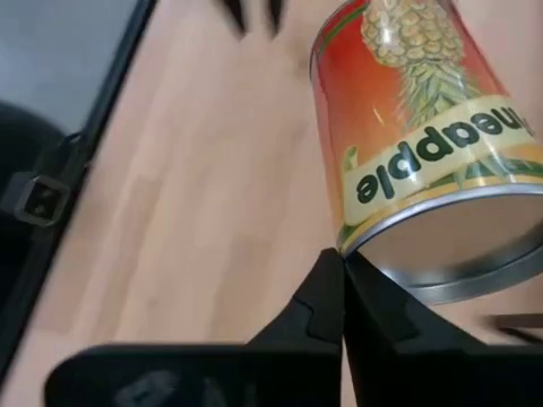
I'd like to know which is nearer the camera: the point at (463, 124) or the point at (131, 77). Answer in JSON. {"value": "point at (463, 124)"}
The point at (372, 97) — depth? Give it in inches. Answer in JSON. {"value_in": 4.1}
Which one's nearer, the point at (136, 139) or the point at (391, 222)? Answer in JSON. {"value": "point at (391, 222)"}
